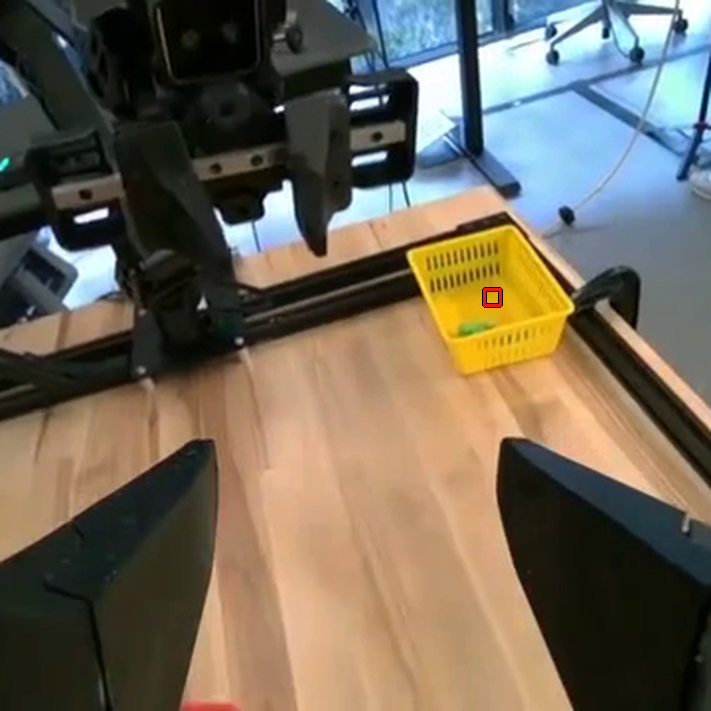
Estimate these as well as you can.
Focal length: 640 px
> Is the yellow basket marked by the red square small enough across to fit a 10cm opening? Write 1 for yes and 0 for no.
0
